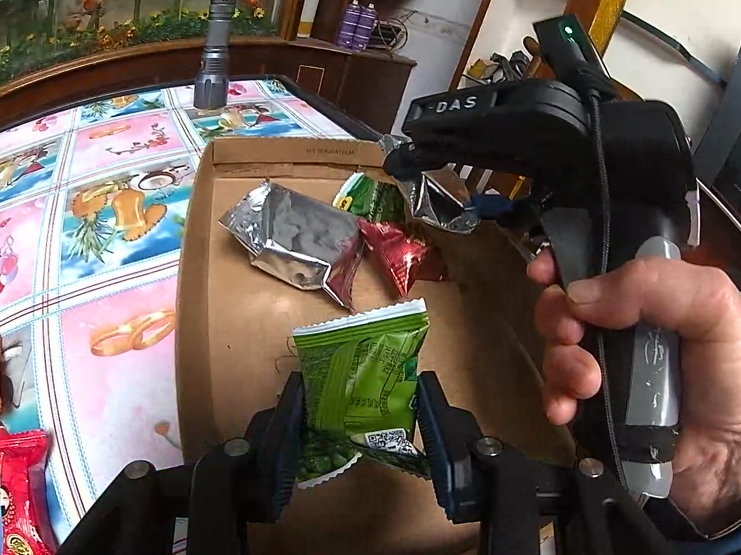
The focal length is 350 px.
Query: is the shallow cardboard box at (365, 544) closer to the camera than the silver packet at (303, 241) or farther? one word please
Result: closer
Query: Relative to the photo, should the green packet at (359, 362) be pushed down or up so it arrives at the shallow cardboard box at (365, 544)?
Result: down
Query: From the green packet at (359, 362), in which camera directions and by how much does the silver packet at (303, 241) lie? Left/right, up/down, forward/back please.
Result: left by 0.032 m / up by 0.050 m / forward by 0.081 m
